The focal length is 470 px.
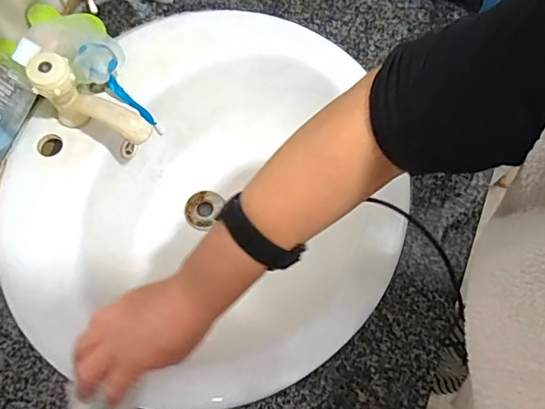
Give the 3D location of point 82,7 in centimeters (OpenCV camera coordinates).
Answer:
(-26.2, -27.1, 63.7)

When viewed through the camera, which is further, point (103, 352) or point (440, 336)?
point (440, 336)

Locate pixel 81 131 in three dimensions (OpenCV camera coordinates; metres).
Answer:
(-0.227, -0.087, 0.552)

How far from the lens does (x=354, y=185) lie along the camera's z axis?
1.100 feet

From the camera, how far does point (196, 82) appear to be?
615 millimetres

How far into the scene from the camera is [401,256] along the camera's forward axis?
0.522 metres

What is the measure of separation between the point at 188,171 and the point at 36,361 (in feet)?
1.018

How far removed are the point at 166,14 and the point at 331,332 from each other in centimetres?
47.4

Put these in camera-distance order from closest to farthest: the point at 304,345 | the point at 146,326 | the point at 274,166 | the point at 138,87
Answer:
the point at 274,166 → the point at 146,326 → the point at 304,345 → the point at 138,87

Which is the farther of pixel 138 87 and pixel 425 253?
pixel 138 87

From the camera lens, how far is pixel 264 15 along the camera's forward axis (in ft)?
2.076

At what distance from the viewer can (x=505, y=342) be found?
23.0 cm

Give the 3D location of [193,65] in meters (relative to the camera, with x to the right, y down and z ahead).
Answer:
(-0.103, -0.182, 0.607)

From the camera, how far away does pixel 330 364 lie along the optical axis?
478 mm

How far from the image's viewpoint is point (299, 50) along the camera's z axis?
2.020 ft

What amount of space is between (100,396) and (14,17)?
0.443 meters

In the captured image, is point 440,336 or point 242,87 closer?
point 440,336

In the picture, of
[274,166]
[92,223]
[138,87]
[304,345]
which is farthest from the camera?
[138,87]

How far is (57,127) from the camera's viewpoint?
55.4 centimetres

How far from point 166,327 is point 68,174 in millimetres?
240

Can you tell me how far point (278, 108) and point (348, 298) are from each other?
0.280 metres

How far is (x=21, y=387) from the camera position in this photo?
0.459 metres

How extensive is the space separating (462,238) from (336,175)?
0.272m
